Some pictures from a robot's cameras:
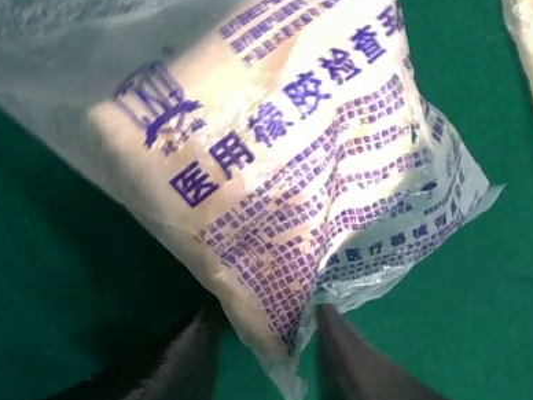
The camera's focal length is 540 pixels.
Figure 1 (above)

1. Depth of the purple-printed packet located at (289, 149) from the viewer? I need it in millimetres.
109 millimeters
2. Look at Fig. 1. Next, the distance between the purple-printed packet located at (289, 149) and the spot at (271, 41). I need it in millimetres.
21 millimeters
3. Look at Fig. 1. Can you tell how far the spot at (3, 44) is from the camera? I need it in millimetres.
105 millimeters
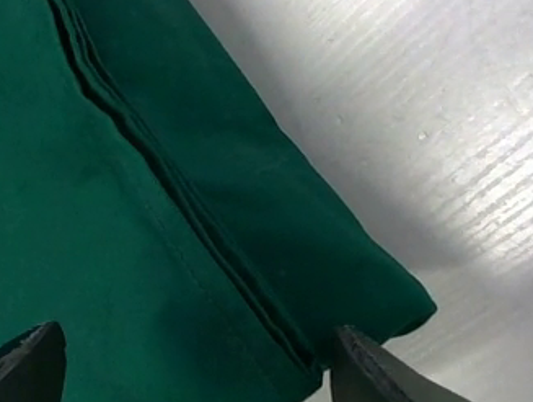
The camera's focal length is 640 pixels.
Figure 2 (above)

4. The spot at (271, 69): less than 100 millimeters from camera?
no
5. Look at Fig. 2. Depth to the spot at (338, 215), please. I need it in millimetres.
189 millimeters
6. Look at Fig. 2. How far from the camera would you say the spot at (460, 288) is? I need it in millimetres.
200 millimeters
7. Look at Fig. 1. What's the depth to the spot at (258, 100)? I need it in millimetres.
106 millimeters
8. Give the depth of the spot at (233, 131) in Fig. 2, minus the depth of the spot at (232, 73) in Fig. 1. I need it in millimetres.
97 millimeters
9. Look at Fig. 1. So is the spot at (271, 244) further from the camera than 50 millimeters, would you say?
yes
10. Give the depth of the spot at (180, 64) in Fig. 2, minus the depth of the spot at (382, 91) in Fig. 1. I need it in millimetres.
87 millimeters
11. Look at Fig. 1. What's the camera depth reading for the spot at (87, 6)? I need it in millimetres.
108 millimeters
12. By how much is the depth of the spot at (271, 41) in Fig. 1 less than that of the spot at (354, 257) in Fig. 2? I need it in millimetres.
69 millimeters
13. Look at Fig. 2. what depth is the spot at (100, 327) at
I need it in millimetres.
205 millimeters
